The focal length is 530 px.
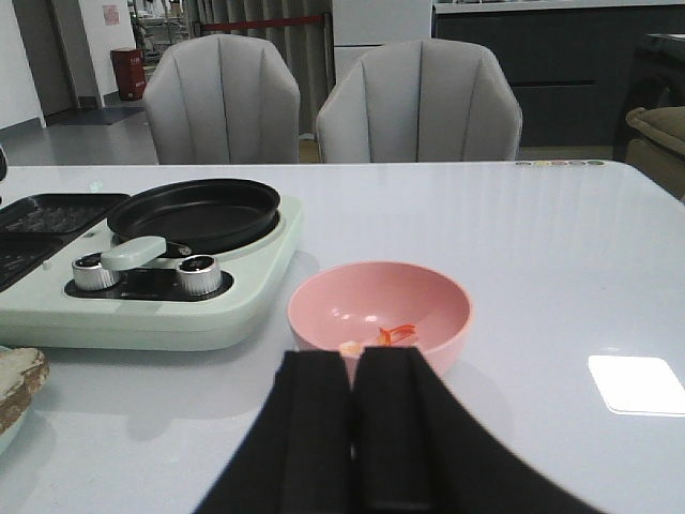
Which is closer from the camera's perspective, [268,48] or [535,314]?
[535,314]

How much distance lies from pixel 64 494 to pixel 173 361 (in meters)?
0.126

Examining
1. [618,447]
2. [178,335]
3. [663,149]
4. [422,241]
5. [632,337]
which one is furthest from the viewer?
[663,149]

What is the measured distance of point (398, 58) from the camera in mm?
1302

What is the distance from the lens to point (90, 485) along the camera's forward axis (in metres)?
0.316

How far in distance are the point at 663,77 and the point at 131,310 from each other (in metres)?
1.955

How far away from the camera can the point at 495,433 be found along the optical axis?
1.114 feet

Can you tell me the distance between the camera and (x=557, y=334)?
43.5 cm

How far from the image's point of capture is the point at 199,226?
0.528 metres

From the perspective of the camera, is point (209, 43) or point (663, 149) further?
point (209, 43)

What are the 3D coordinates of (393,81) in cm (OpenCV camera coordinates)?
(13.2, -40.1, 130.3)

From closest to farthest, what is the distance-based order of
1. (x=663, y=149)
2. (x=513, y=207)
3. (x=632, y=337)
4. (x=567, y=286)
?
(x=632, y=337)
(x=567, y=286)
(x=513, y=207)
(x=663, y=149)

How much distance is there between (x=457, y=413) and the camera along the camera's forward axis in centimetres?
8.8

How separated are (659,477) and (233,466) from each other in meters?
0.319

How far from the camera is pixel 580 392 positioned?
0.372 meters

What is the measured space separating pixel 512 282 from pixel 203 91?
57.31 inches

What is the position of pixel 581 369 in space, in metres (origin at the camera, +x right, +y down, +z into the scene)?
(0.179, 0.093, 0.394)

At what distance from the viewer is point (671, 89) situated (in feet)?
5.596

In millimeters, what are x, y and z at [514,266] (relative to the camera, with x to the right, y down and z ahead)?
(181, 22, 547)

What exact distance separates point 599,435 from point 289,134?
1.475 metres

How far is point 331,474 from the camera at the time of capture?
7.8cm

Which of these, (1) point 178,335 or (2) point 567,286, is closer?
(1) point 178,335

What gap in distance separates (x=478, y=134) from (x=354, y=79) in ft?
1.068
